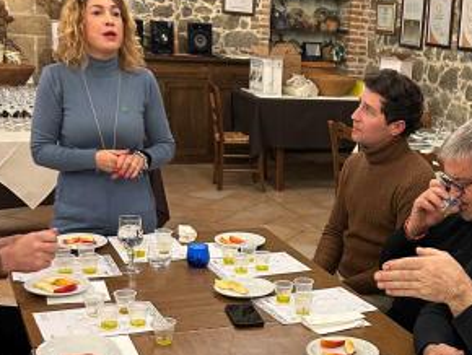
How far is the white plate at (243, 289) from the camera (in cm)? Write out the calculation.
Endpoints: (212, 288), (275, 288)
Real size ≈ 19.7 cm
Size in pixels = 275 - 212 = 63 px
Focal length ≈ 710 px
Depth = focal length · real size / size in pixels = 710 · 19.7 / 63 = 222.0 cm
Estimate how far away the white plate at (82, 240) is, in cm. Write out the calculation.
Endpoints: (58, 242), (107, 239)
Real size ≈ 18.2 cm
Size in pixels = √((107 - 58)² + (242 - 239)²) = 49 px
Depth = focal length · real size / size in pixels = 710 · 18.2 / 49 = 263.7 cm
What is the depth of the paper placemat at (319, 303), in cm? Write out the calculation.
Endpoints: (255, 301), (376, 309)
Real size ≈ 37.4 cm
Size in pixels = √((376 - 255)² + (309 - 301)²) = 121 px
Depth = focal length · real size / size in pixels = 710 · 37.4 / 121 = 219.5 cm
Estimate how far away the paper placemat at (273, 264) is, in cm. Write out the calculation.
Endpoints: (210, 259), (309, 270)
Real size ≈ 35.2 cm
Size in pixels = √((309 - 210)² + (270 - 259)²) = 100 px
Depth = focal length · real size / size in pixels = 710 · 35.2 / 100 = 249.9 cm
